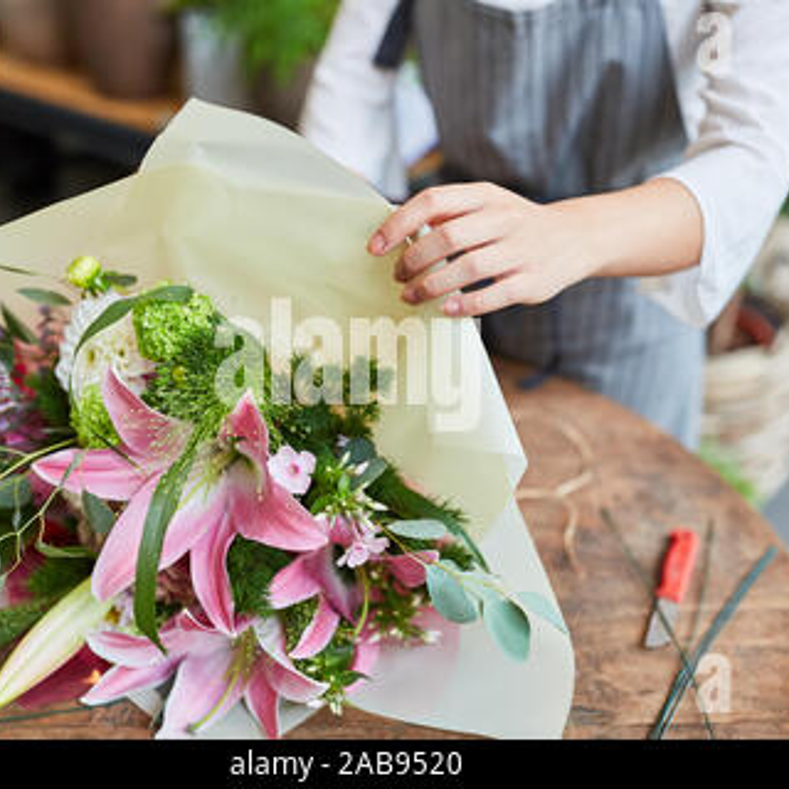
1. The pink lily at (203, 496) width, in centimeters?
My estimate is 17.2 centimeters.
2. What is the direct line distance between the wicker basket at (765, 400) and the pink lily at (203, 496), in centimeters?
They're about 126.0 centimeters apart.
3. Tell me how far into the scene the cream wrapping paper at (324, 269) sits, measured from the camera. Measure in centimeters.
Somewhere near 93.0 centimeters.
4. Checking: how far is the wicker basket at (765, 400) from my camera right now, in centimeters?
Looks like 198.1 centimeters.
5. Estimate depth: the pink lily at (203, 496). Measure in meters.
0.894 meters.
